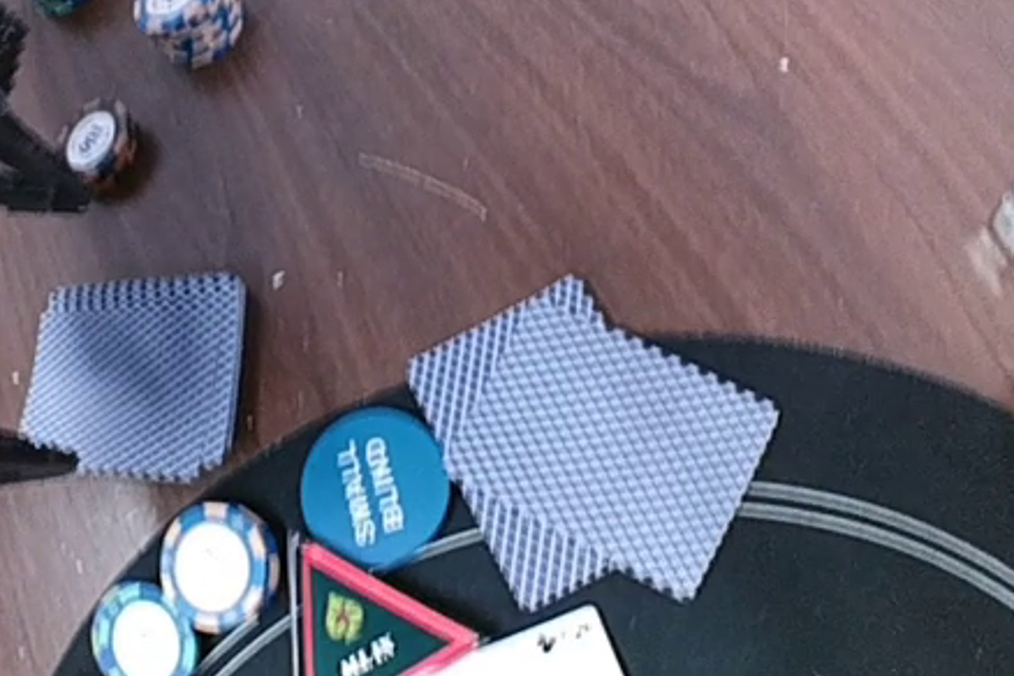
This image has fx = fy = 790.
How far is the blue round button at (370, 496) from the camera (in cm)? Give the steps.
Physical span ≈ 4.8 cm
Edges: (337, 552), (416, 419)
Span in the image = √((416 - 337)² + (552 - 419)²) = 155 px
Distance = focal length × physical span / span in the image = 790 × 4.8 / 155 = 24.5 cm
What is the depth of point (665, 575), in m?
0.212
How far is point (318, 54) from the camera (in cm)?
30.6
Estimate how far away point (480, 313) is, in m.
0.255
